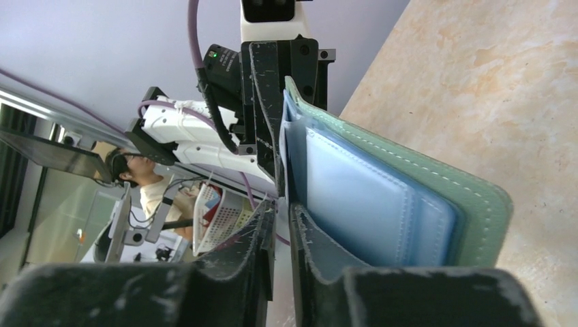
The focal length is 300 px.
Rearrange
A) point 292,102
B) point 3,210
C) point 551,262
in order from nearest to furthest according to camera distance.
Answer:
point 292,102
point 551,262
point 3,210

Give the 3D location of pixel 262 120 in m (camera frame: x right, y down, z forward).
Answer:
(-0.022, -0.037, 0.242)

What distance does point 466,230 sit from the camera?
0.084m

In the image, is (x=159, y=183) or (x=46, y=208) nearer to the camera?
(x=159, y=183)

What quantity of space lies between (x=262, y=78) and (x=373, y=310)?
20.8cm

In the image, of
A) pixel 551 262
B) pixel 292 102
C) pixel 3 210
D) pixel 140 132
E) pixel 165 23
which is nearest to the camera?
pixel 292 102

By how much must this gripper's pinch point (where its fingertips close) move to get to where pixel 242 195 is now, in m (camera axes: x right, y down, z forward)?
(-0.141, 0.072, 0.776)

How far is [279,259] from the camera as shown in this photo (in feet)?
2.401

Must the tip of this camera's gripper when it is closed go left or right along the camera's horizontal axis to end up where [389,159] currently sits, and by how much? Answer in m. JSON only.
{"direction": "right", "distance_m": 0.038}

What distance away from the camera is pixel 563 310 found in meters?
0.223

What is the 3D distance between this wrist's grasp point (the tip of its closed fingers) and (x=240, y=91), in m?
0.198

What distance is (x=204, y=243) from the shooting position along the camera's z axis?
0.932 metres

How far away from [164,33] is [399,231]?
28.98 inches

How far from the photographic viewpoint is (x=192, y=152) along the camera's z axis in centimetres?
51.6

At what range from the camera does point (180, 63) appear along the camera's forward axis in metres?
0.707

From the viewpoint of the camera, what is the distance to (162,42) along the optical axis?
2.242ft

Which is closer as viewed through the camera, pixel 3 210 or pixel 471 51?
pixel 471 51

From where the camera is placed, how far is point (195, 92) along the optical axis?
74.1 centimetres

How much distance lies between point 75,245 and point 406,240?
410.7cm

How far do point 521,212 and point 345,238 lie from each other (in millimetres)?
247

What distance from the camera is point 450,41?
18.31 inches

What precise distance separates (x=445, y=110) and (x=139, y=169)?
0.716 metres

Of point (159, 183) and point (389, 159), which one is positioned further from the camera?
point (159, 183)

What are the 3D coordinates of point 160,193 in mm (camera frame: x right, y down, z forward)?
(-357, 76, 815)

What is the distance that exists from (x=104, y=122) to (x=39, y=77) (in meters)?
0.167

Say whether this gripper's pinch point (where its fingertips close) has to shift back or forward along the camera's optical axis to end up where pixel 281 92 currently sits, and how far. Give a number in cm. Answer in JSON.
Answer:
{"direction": "forward", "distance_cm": 6.8}

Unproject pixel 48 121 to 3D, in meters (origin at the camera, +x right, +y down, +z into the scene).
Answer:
(-0.625, -0.114, 0.754)
